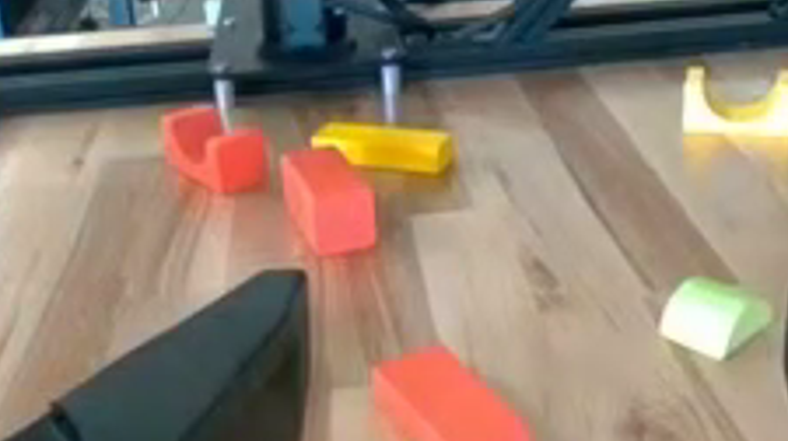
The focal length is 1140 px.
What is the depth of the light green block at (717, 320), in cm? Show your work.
True size ≈ 3.3 cm
Endpoints: (669, 299), (749, 334)
Apparent size = sqrt((749 - 669)^2 + (334 - 299)^2) = 87 px
Distance from the camera = focal length * true size / apparent size = 1140 * 3.3 / 87 = 43.2 cm
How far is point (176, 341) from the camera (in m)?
0.086
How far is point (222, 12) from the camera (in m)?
0.815
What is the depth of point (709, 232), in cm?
52.6
